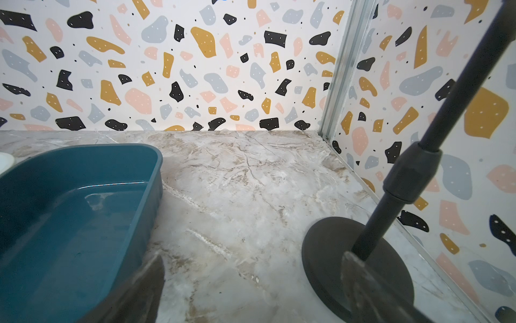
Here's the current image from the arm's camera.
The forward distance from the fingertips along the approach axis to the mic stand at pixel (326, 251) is 8.1 cm.
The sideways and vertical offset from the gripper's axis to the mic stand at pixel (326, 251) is 8.3 cm to the right and 9.2 cm down.
